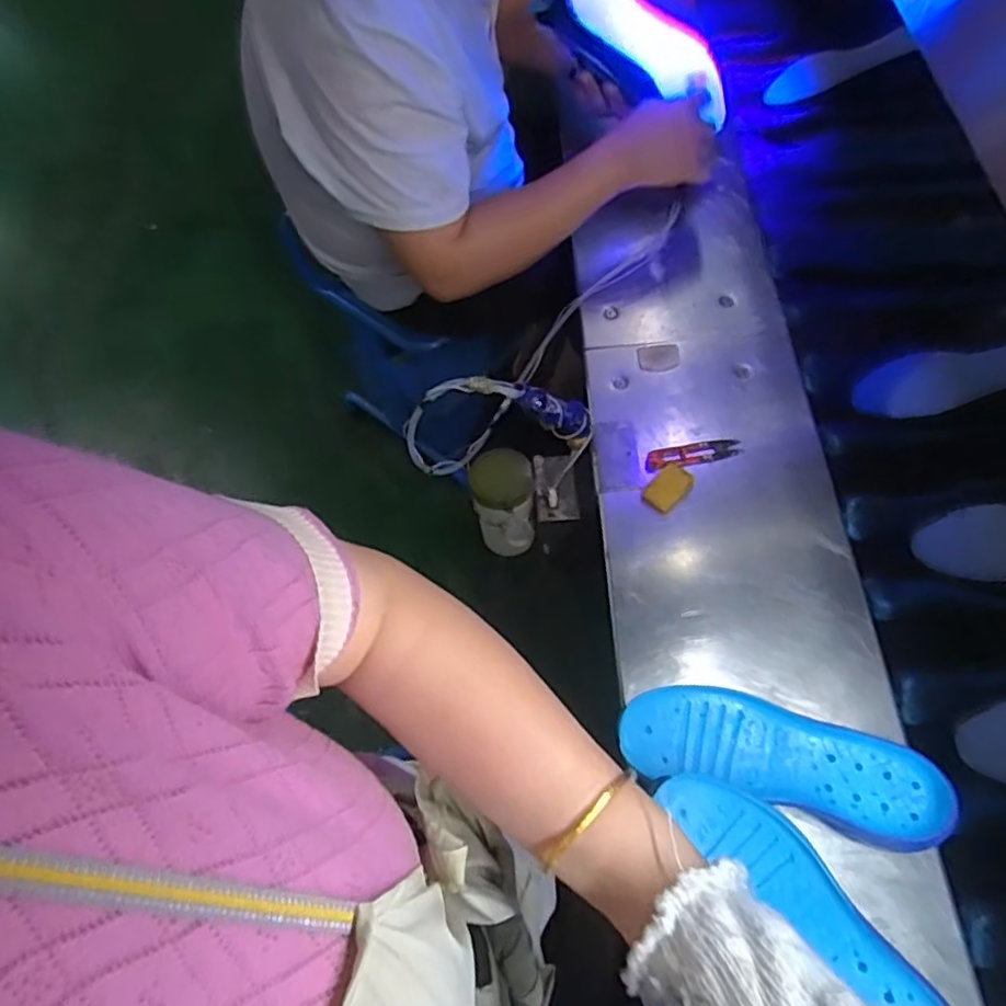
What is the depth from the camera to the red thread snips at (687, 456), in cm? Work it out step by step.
Opposite edges: (645, 463), (739, 446)
True span across the view ≈ 10.2 cm
Span in pixels = √((739 - 645)² + (463 - 446)²) = 96 px
Focal length ≈ 690 px
Depth = focal length × true span / span in pixels = 690 × 10.2 / 96 = 73.3 cm
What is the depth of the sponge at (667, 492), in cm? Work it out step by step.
Opposite edges: (685, 468), (651, 508)
True span across the view ≈ 5.5 cm
Span in pixels = √((685 - 651)² + (508 - 468)²) = 52 px
Depth = focal length × true span / span in pixels = 690 × 5.5 / 52 = 73.0 cm
